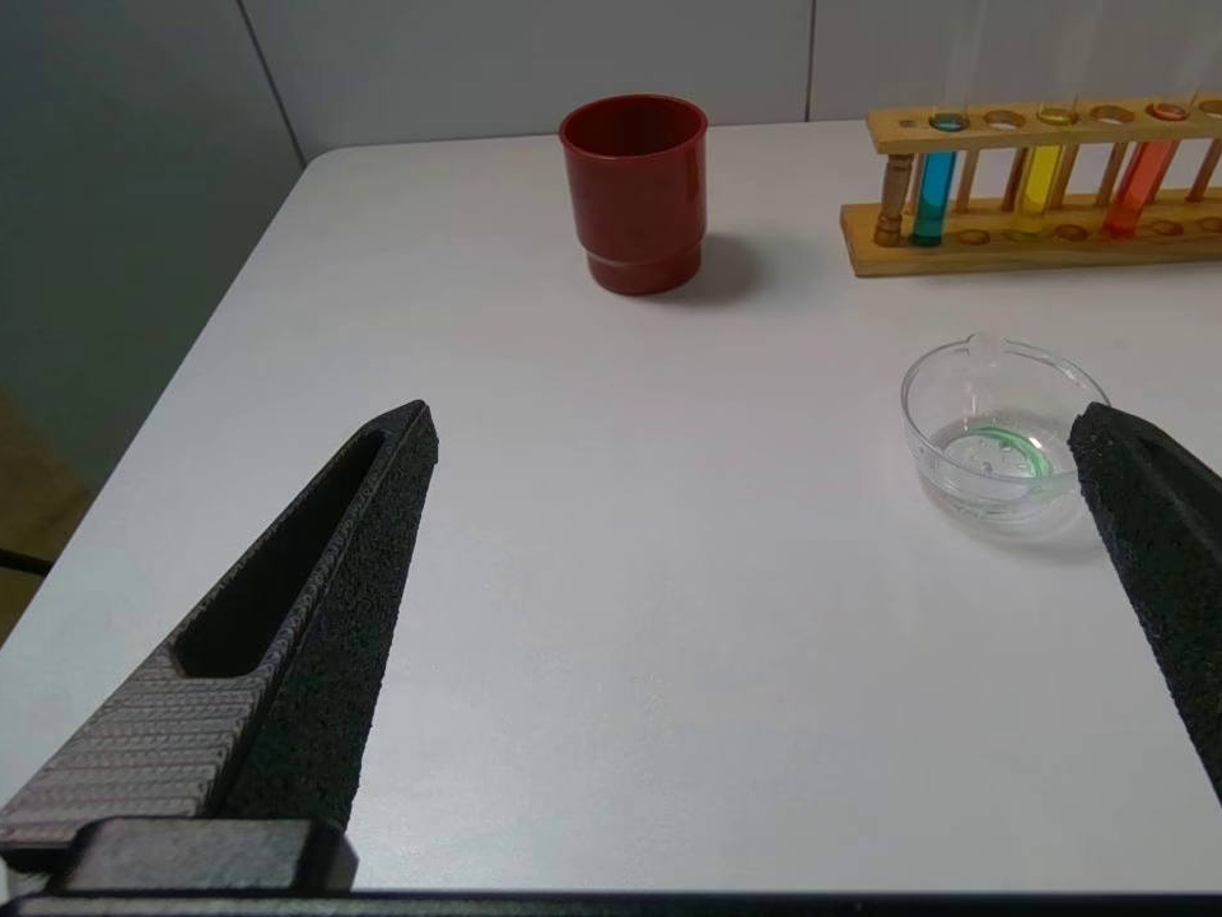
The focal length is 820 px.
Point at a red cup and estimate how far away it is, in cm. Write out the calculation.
Location: (635, 135)
Opposite edges: (633, 96), (633, 294)
Span in the image = 294 - 96 = 198 px
Physical span ~ 11.5 cm
Distance = focal length * physical span / span in the image = 820 * 11.5 / 198 = 47.6 cm
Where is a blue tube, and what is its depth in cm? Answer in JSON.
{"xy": [941, 161], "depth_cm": 45.0}
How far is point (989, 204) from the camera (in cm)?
51.9
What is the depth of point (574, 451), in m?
0.403
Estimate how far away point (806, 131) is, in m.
0.628
